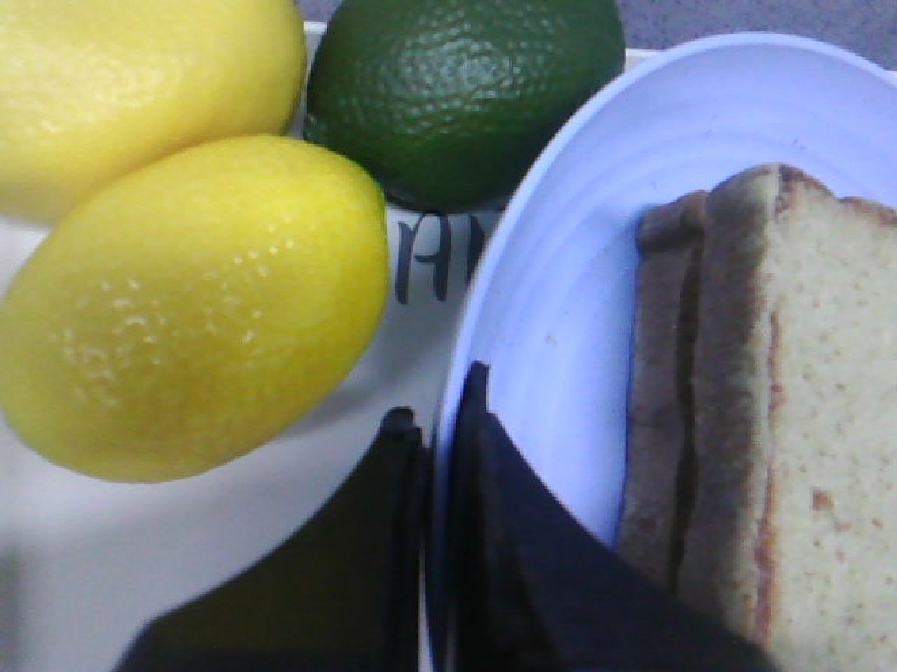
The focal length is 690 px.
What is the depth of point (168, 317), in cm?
11.7
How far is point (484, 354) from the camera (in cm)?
15.5
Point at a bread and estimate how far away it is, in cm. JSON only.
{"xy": [789, 559], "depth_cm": 13.0}
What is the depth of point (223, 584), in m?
0.068
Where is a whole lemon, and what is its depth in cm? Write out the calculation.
Location: (198, 304)
Opposite edges: (129, 174), (262, 441)
Span in the image = √((262 - 129)² + (441 - 174)²) = 298 px
True span ≈ 5.5 cm
Distance from the camera = focal length × true span / span in the image = 690 × 5.5 / 298 = 12.7 cm
